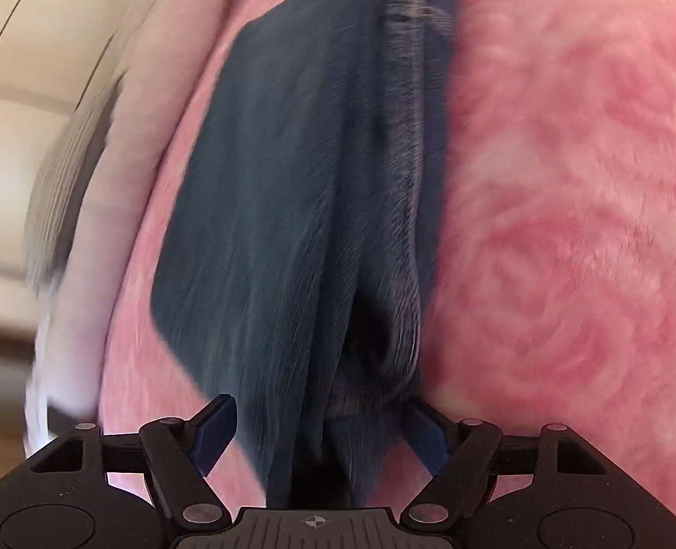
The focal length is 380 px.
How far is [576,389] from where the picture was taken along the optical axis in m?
0.09

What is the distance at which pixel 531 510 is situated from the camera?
5.1 centimetres

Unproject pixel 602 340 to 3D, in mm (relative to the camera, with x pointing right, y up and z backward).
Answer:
(76, -16, -89)

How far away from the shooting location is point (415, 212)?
0.439 ft

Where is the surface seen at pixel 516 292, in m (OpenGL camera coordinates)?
(0.057, -0.005, -0.113)

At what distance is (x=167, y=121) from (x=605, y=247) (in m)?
0.59

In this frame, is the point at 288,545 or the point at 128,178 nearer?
the point at 288,545

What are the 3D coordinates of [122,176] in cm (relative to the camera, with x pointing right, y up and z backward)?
(-33.1, 16.1, -52.0)

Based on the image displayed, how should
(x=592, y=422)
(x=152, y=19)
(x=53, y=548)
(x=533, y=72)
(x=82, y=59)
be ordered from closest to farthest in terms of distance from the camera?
(x=53, y=548) < (x=592, y=422) < (x=533, y=72) < (x=152, y=19) < (x=82, y=59)

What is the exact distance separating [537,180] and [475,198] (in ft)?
0.08

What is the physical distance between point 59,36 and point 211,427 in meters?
2.16

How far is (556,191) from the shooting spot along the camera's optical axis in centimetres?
10.9

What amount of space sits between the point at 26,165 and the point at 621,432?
222.8cm

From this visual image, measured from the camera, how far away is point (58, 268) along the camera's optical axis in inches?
21.44

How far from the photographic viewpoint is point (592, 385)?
8.8cm

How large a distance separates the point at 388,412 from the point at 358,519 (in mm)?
59

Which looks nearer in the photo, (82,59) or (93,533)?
(93,533)

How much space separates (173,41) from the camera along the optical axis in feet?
1.58

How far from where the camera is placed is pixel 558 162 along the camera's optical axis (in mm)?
109

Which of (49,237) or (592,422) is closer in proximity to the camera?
(592,422)

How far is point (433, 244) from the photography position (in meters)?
0.13

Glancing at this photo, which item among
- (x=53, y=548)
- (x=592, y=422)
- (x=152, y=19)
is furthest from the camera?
(x=152, y=19)

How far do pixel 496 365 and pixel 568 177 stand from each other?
0.07 meters
